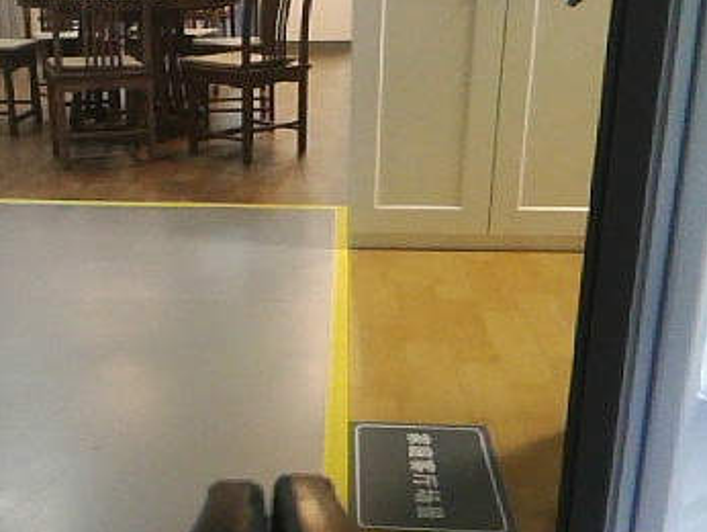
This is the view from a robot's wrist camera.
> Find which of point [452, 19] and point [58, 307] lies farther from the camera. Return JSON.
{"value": "point [452, 19]"}
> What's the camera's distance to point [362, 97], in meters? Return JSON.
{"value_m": 3.52}
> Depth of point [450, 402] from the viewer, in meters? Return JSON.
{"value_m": 2.36}
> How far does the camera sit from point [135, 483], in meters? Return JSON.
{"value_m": 1.95}
